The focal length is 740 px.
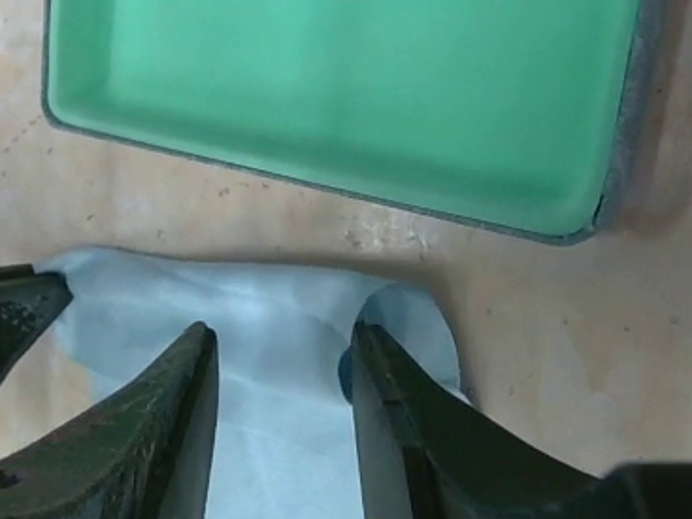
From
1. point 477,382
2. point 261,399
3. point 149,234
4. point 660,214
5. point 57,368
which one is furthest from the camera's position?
point 57,368

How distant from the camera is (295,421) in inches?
7.35

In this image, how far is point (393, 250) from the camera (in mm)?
170

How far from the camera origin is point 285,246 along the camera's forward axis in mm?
187

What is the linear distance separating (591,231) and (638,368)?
0.033 meters

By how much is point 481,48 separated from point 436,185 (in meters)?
0.029

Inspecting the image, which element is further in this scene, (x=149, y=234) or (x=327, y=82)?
(x=149, y=234)

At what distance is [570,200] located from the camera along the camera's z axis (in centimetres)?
13.7

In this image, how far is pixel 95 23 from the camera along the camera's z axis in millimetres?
207

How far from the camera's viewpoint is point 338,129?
17.1cm

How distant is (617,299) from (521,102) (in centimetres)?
4.2

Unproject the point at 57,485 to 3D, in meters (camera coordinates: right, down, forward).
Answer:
(-0.028, 0.022, 0.070)

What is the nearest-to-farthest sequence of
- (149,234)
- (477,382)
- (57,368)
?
(477,382) → (149,234) → (57,368)

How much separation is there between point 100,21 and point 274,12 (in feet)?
0.205

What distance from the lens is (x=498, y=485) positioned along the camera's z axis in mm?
73

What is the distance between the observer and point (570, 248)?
0.148 metres

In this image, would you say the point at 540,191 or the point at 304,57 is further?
the point at 304,57

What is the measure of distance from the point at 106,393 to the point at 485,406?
13.2 centimetres

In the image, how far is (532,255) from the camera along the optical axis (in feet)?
0.500

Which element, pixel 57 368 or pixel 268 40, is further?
pixel 57 368

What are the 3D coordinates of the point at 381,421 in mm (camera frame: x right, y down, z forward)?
(5, 22, 102)

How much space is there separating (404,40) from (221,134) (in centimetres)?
5.4

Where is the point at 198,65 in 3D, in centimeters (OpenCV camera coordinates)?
(-3.9, -5.2, 19.3)
